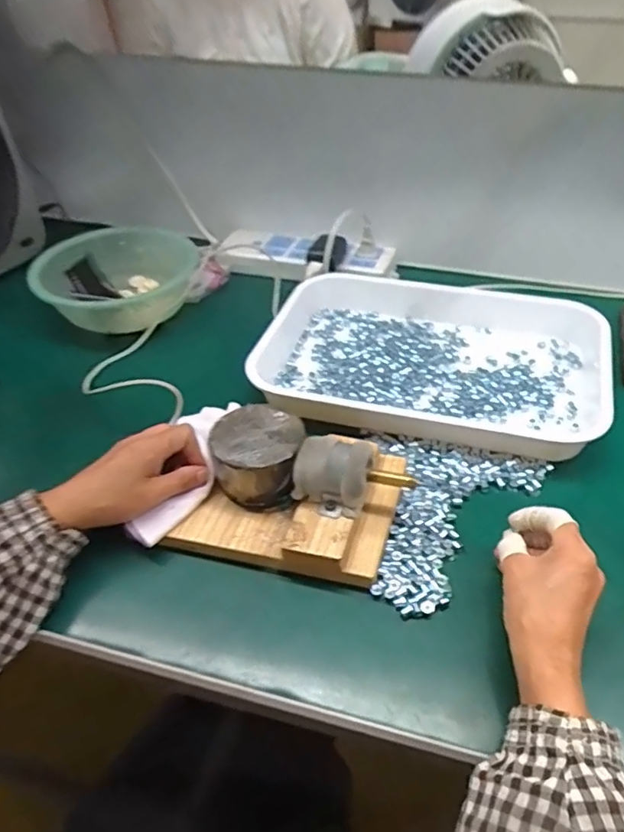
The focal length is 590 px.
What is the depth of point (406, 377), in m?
0.611
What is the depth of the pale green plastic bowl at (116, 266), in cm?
73.3
